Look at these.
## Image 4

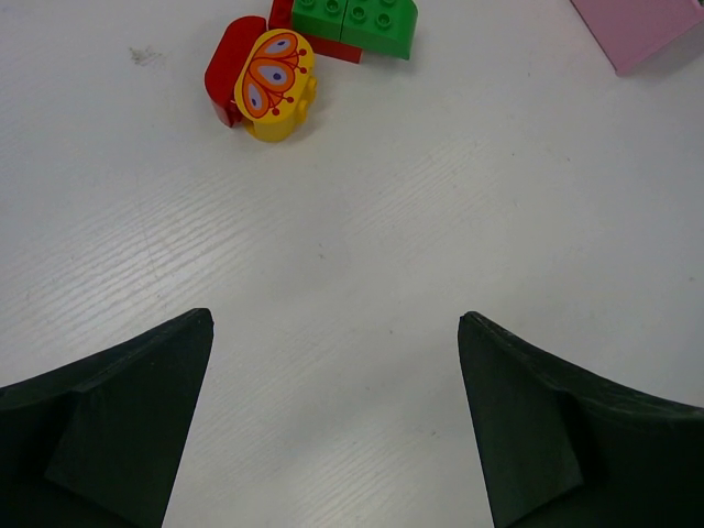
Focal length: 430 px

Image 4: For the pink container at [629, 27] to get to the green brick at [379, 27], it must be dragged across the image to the left.
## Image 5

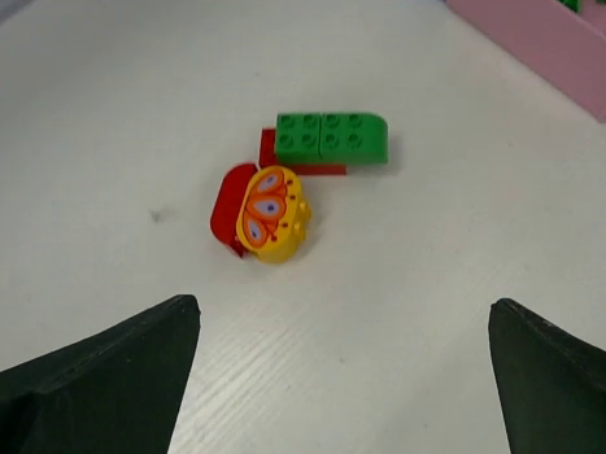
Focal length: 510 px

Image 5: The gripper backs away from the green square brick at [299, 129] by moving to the right.
